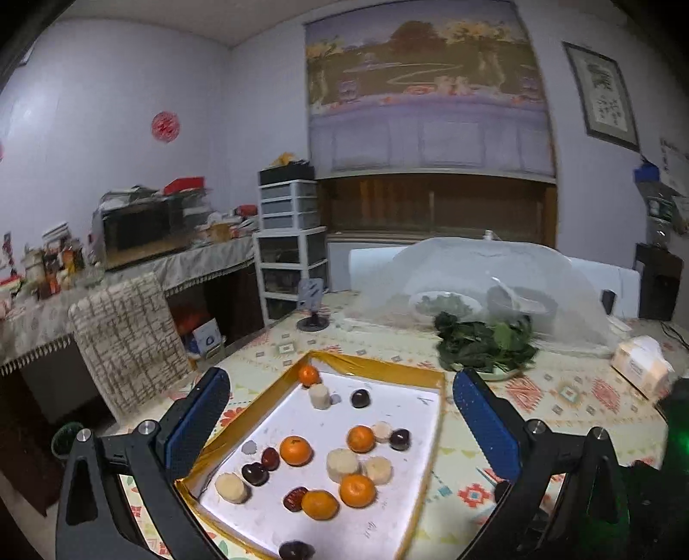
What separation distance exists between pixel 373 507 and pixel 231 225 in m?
1.699

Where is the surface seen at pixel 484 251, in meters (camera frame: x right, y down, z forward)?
(0.343, -0.097, 0.568)

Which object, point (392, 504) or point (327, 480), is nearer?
point (392, 504)

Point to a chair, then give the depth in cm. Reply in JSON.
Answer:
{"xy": [127, 336], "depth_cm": 68.1}

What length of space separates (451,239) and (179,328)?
57.60 inches

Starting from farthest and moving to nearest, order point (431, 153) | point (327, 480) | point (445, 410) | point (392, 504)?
point (431, 153), point (445, 410), point (327, 480), point (392, 504)

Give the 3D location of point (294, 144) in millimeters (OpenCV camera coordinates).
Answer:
(-331, -1031, 1618)

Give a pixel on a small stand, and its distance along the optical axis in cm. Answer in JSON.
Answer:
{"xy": [312, 307], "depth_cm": 60.4}

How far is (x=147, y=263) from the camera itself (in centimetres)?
100.2

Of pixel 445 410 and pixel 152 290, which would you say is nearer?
pixel 445 410

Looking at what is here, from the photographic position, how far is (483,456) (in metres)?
0.243

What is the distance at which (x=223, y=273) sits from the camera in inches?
57.55

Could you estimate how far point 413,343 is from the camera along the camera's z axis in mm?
529

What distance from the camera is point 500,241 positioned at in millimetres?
558

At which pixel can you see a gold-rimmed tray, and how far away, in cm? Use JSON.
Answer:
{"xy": [379, 366], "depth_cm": 40.1}

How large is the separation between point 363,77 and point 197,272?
5.087ft

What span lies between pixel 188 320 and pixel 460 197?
179.9 centimetres

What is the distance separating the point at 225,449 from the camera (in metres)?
0.261

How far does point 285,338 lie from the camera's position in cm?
57.9

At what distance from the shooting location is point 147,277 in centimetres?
78.5
